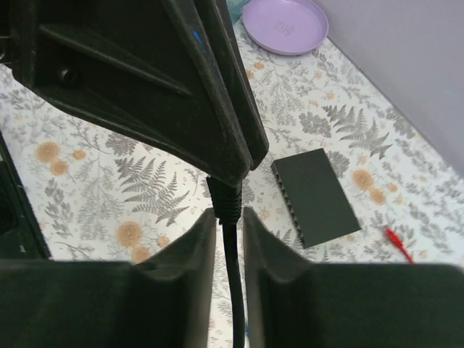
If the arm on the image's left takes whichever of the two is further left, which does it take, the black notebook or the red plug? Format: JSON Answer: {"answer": "the black notebook"}
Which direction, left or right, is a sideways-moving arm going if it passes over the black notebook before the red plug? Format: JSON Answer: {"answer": "right"}
